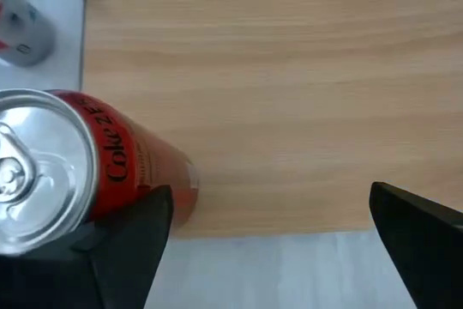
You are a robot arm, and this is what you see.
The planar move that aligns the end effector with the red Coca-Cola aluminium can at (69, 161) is 6.4 cm left and 2.4 cm up.
